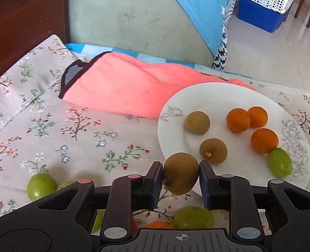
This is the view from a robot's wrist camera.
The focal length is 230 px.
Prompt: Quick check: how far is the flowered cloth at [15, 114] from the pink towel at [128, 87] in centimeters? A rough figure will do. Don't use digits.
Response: Seventeen centimetres

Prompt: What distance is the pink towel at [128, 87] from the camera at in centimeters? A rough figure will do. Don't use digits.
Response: Thirty-one centimetres

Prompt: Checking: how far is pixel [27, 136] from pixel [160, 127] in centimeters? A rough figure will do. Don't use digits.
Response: Seventeen centimetres

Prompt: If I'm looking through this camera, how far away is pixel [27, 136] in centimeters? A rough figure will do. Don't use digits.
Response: Twenty-six centimetres

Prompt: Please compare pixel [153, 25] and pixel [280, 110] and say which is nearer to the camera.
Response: Pixel [280, 110]

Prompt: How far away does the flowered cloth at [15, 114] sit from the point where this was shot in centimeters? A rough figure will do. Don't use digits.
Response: Twenty-nine centimetres

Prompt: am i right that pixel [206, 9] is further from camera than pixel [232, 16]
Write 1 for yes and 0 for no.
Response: 0

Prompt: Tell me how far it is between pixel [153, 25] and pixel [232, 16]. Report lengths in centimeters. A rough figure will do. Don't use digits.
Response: One hundred fifty-three centimetres

